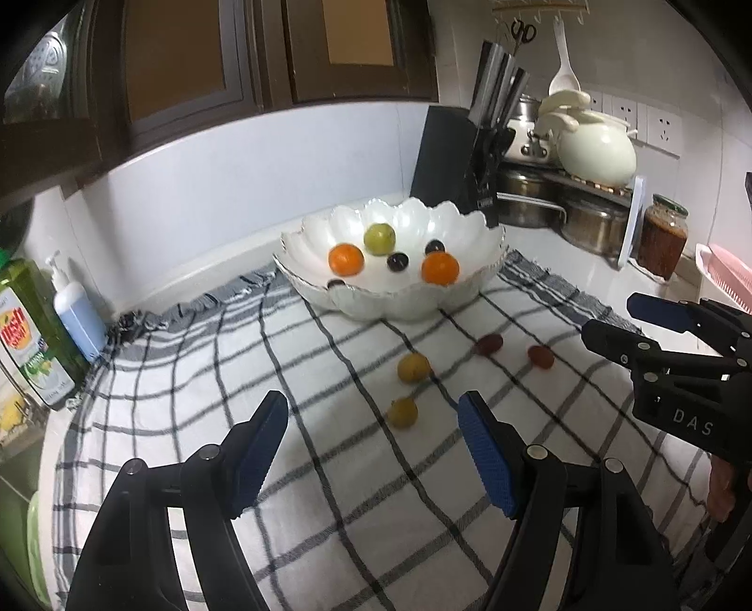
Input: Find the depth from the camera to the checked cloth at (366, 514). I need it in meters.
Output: 0.159 meters
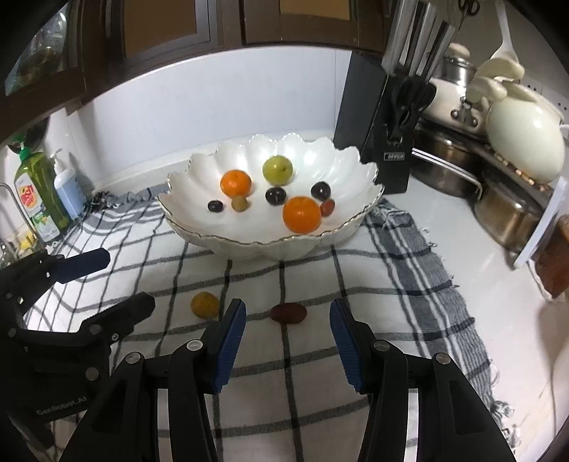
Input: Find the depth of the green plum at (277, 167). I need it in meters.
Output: 0.320 meters
